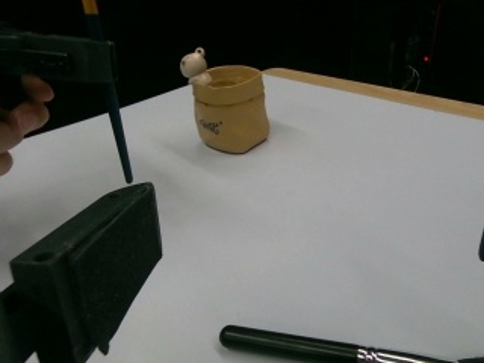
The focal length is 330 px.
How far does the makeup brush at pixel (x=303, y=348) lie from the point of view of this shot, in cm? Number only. 16
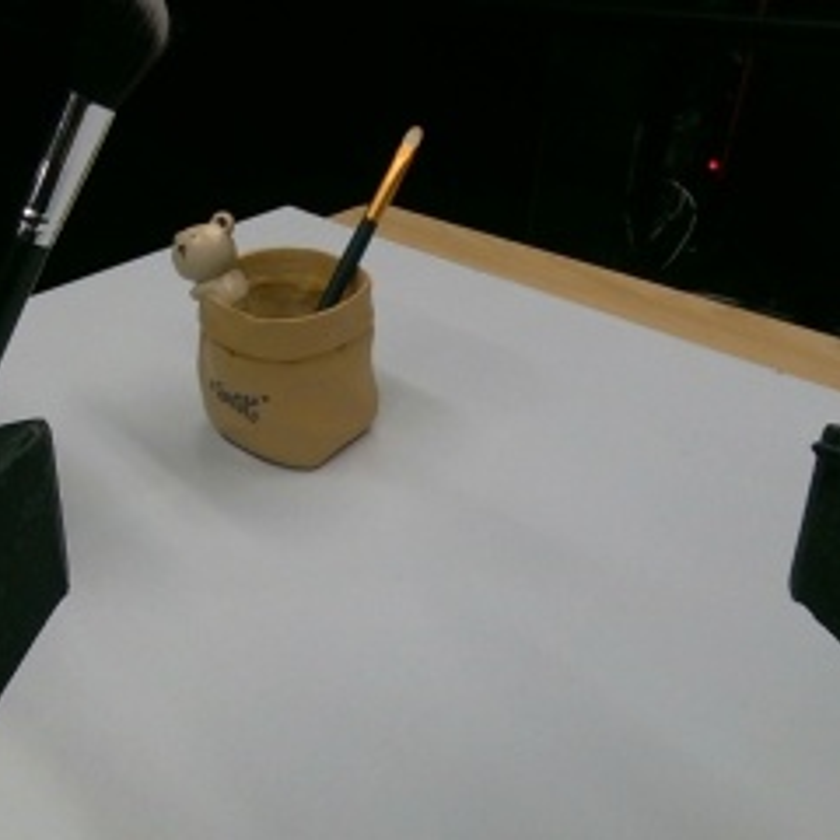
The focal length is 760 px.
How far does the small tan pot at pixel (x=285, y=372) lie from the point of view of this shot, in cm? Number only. 31
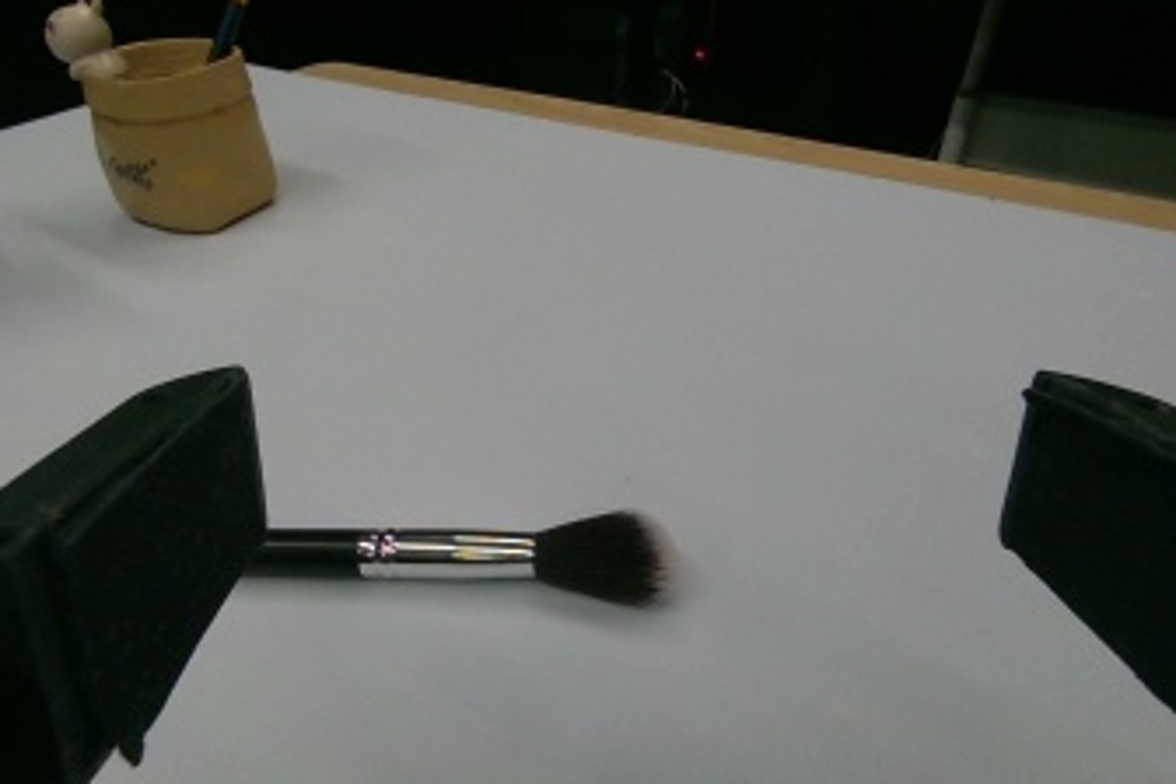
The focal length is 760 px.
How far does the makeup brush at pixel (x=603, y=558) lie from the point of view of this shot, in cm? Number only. 18
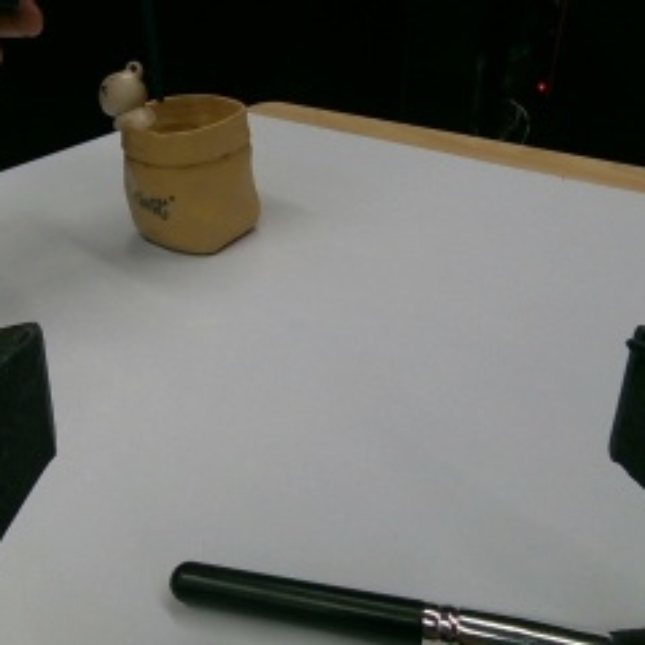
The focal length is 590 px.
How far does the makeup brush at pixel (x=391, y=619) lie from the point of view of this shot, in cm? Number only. 15
